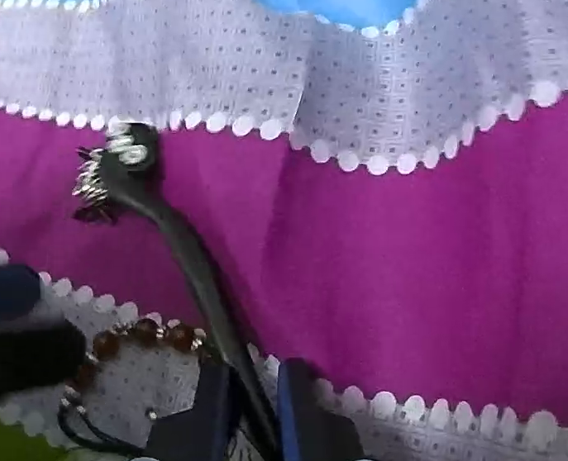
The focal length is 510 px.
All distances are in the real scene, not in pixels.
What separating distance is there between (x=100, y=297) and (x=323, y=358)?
0.077m

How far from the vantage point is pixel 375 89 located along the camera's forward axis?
5.77 inches

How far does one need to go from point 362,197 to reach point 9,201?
12.8 centimetres

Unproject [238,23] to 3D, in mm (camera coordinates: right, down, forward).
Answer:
(-13, -65, 149)

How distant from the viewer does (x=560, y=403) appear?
77 mm

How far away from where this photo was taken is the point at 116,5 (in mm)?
178

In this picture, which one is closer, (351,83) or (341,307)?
(341,307)

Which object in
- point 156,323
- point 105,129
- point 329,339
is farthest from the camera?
point 105,129

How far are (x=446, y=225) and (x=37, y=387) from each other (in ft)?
0.345

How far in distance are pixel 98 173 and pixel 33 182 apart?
0.138ft

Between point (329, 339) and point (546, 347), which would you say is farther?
point (329, 339)

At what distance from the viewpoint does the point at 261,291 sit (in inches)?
5.15

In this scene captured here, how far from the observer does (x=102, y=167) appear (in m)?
0.155

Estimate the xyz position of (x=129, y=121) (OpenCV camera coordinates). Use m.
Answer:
(-0.055, -0.039, 0.173)

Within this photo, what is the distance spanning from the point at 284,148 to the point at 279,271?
0.034m

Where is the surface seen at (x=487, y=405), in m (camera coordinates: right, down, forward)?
(0.042, 0.035, 0.094)

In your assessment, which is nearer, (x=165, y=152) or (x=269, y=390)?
(x=269, y=390)

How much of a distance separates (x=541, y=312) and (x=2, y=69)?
22.3 centimetres

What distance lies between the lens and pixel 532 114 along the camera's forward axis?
98mm

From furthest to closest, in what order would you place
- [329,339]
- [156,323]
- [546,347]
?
[156,323]
[329,339]
[546,347]

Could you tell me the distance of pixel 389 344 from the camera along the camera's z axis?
0.118m

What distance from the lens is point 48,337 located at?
0.111m

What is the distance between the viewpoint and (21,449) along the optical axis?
0.132 metres
